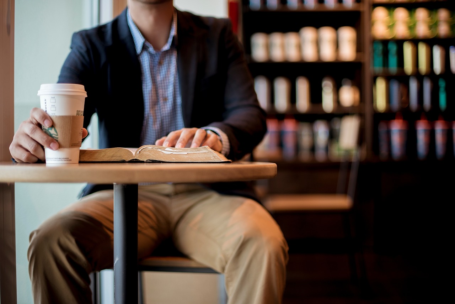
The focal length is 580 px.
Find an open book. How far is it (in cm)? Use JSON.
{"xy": [154, 155], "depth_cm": 114.6}
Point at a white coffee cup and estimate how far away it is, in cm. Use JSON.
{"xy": [64, 120], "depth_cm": 108.8}
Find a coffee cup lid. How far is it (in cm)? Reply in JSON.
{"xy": [62, 89], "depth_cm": 108.5}
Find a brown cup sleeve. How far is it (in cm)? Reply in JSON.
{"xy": [66, 130], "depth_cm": 109.0}
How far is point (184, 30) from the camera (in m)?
1.712
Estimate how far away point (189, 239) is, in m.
1.438
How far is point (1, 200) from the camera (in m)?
1.401
